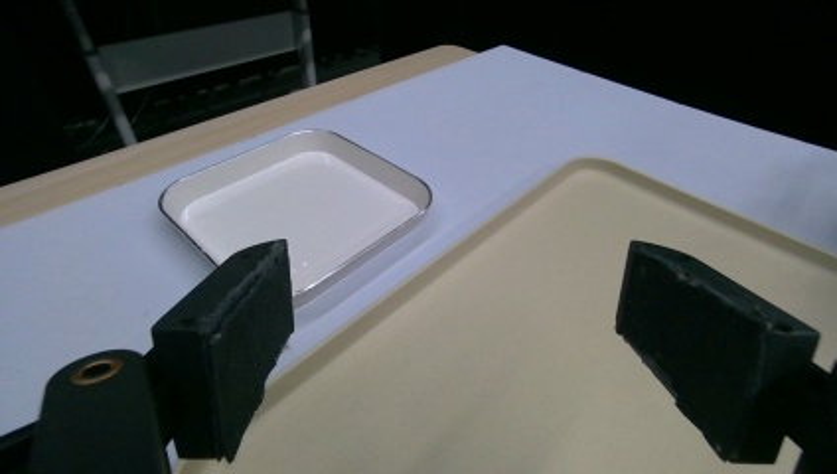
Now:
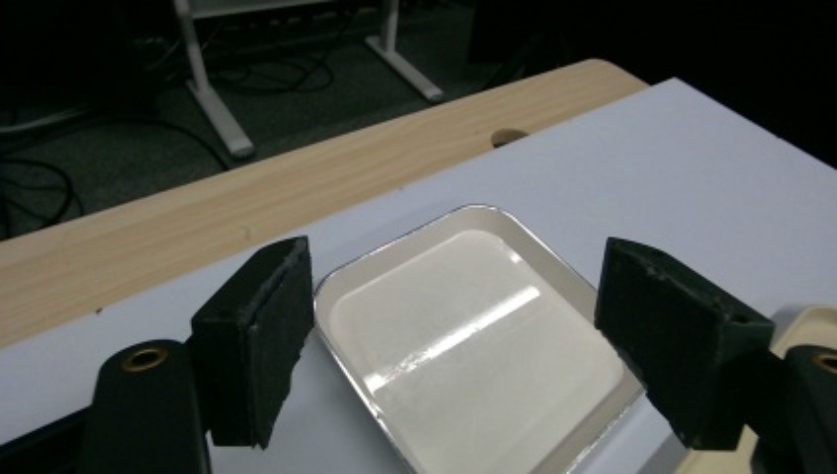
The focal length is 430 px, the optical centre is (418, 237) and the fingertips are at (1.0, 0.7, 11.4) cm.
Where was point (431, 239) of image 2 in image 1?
[268, 159]
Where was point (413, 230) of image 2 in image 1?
[247, 151]
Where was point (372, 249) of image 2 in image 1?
[212, 165]
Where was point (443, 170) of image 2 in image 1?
[290, 121]
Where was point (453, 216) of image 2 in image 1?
[284, 140]
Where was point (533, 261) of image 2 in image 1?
[356, 163]
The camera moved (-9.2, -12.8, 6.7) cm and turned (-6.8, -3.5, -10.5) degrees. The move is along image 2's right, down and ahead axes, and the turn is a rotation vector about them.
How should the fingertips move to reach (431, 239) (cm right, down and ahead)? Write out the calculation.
Match in image 1: (268, 159)
Lens distortion: small
Corrected for the turn = (268, 159) rotated by (6.8, 3.5, 10.5) degrees = (314, 83)
Shift in y = 83 - 239 = -156 px
Pixels from centre = 83 - 237 = -154 px
Depth = (focal length * move down - pixels from centre * move ahead) / shift = (430 * (-12.8) - (-154) * 6.7) / (-156) = (-5504 - (-1031.8)) / (-156) = -4472.2 / (-156) = 28.7 cm
Right of the camera = (x - centre x) * depth / focal length = (431 - 418) * 28.7 / 430 = 0.9 cm
Down from the camera = (y - centre y) * depth / focal length = (239 - 237) * 28.7 / 430 = 0.1 cm
From the fingertips = (right, down, depth) - fingertips = (0.9, 0.1, 28.7) - (1.0, 0.7, 11.4) = (-0.1, -0.6, 17.3) cm
If I closed now, would that point be between the fingertips? no
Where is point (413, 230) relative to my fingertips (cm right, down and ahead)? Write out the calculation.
Match in image 1: (247, 151)
Lens distortion: small
Corrected for the turn = (247, 151) rotated by (6.8, 3.5, 10.5) degrees = (294, 71)
Shift in y = 71 - 230 = -159 px
Pixels from centre = 71 - 237 = -166 px
Depth = (focal length * move down - pixels from centre * move ahead) / shift = (430 * (-12.8) - (-166) * 6.7) / (-159) = (-5504 - (-1112.2)) / (-159) = -4391.8 / (-159) = 27.6 cm
Right of the camera = (x - centre x) * depth / focal length = (413 - 418) * 27.6 / 430 = -0.3 cm
Down from the camera = (y - centre y) * depth / focal length = (230 - 237) * 27.6 / 430 = -0.4 cm
From the fingertips = (right, down, depth) - fingertips = (-0.3, -0.4, 27.6) - (1.0, 0.7, 11.4) = (-1.3, -1.1, 16.2) cm
If I closed now, would that point be between the fingertips? no
